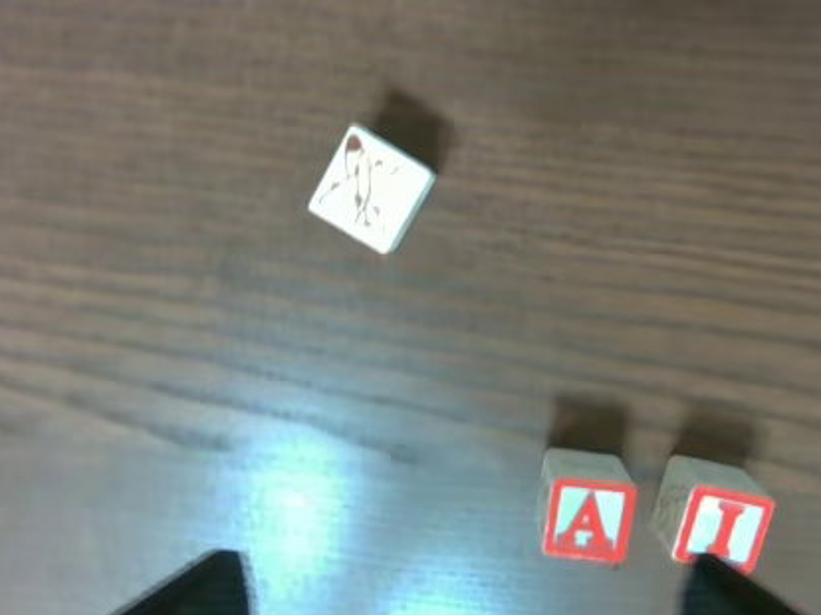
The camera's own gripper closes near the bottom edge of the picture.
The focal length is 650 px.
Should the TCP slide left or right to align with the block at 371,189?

left

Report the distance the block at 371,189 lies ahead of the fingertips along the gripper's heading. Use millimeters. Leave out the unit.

139

